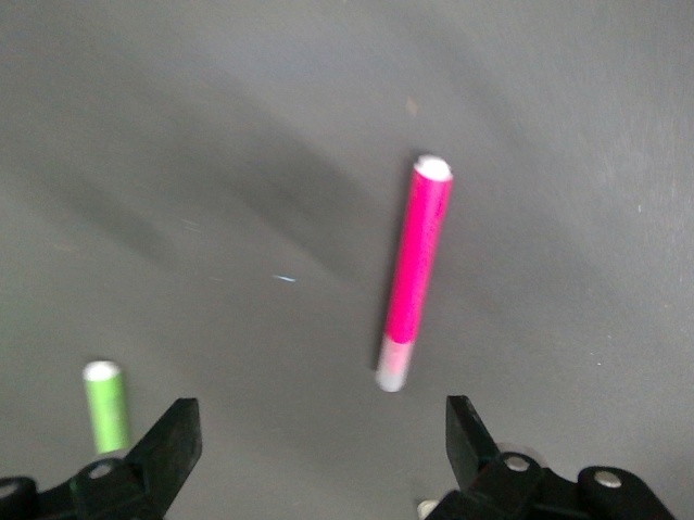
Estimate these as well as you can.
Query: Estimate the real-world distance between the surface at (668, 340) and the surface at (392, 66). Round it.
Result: Approximately 0.20 m.
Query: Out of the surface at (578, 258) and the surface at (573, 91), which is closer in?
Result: The surface at (573, 91).
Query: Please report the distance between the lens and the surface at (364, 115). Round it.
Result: Around 0.19 m.
